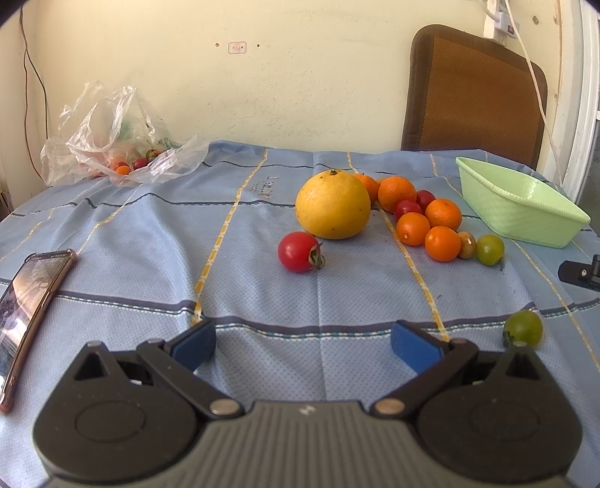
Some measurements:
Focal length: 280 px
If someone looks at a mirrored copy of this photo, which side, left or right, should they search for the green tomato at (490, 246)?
Left.

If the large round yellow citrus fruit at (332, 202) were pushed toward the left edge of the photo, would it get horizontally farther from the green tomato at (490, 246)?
Yes.

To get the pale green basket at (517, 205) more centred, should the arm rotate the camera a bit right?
Yes.

